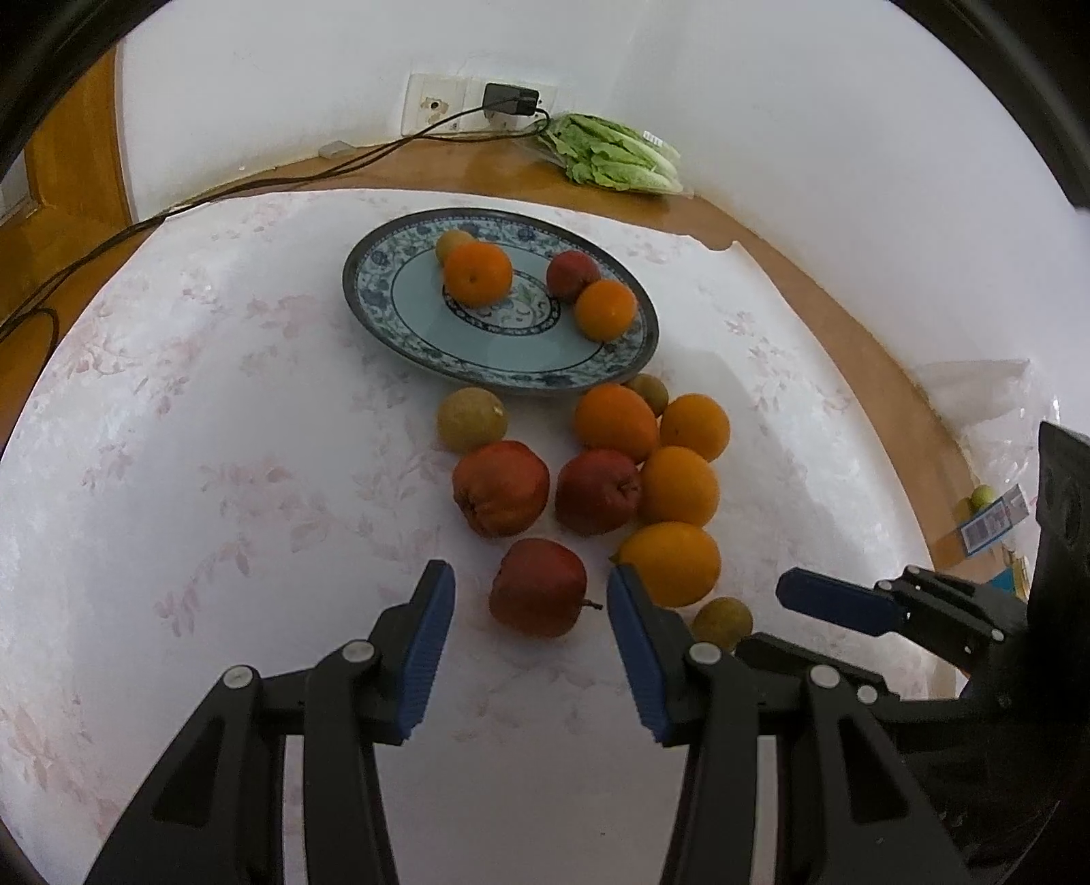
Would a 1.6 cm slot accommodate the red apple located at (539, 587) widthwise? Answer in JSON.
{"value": false}
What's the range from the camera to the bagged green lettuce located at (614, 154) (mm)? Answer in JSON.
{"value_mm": 400}
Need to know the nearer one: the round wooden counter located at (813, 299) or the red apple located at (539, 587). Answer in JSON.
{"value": "red apple"}
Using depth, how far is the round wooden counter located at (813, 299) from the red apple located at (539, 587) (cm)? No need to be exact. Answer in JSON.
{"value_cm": 59}
